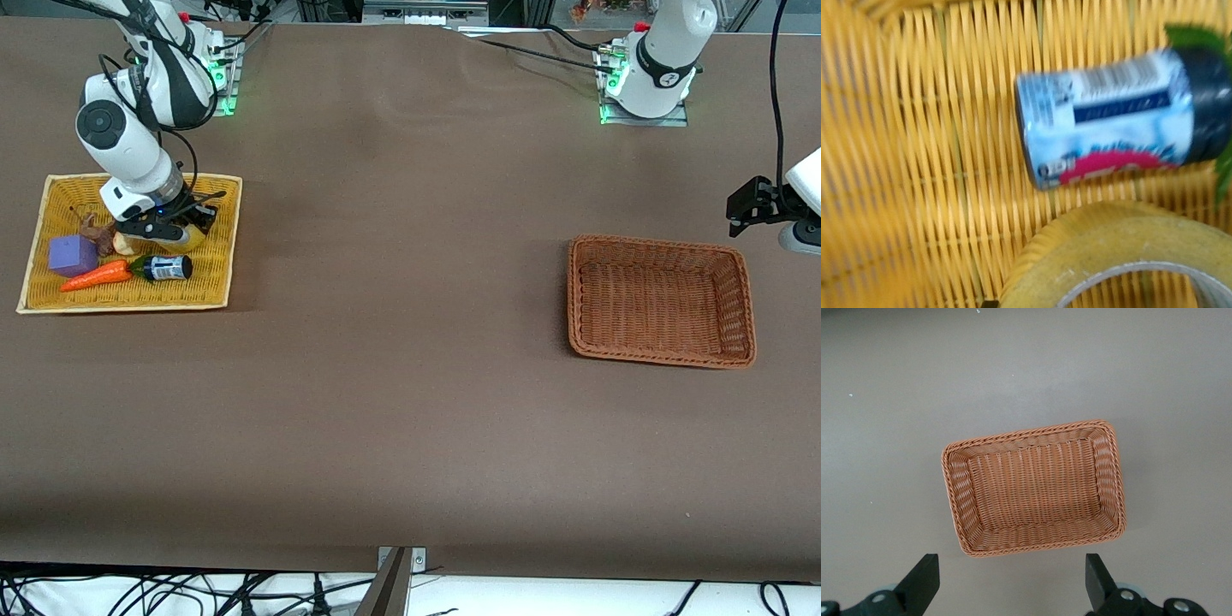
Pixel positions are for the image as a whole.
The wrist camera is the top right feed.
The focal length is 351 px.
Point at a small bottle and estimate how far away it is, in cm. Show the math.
Position in the image: (1124, 114)
Edge pixels: (1119, 62), (1137, 166)
Size in pixels = sqrt((1137 - 1119)**2 + (166 - 62)**2) = 106 px
Real size ~ 4.0 cm
Depth = focal length * real size / size in pixels = 351 * 4.0 / 106 = 13.2 cm
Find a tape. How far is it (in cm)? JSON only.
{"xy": [1151, 286], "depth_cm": 18.3}
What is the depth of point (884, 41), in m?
0.158
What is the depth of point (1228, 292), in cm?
11.2
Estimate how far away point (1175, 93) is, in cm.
12.2
